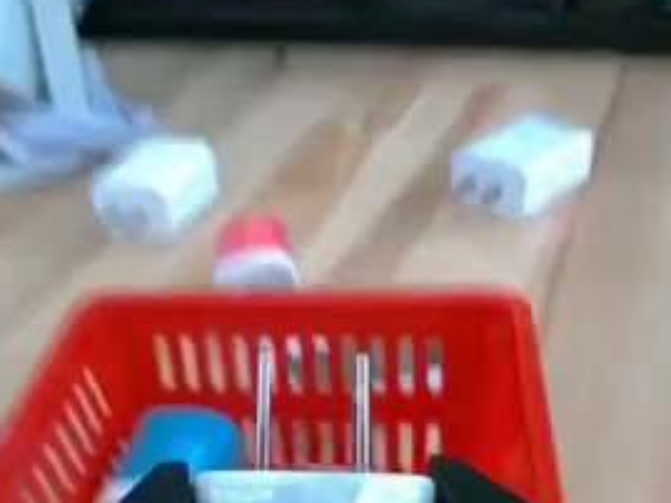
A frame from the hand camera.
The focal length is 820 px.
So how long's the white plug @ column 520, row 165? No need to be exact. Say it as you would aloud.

six centimetres

